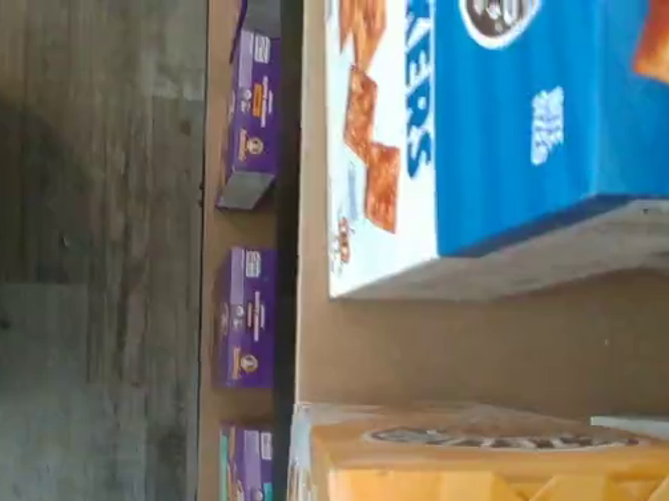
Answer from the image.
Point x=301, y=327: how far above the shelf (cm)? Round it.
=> around 0 cm
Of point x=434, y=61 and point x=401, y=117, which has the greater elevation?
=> point x=434, y=61
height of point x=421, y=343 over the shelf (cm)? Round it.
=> around 0 cm
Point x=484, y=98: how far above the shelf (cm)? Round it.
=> around 16 cm
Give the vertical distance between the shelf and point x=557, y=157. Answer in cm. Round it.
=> around 20 cm
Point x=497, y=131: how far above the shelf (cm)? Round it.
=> around 17 cm
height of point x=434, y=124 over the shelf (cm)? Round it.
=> around 13 cm
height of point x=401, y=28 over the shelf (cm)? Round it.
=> around 11 cm
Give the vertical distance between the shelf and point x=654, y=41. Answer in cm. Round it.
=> around 22 cm
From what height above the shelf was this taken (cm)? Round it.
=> around 34 cm
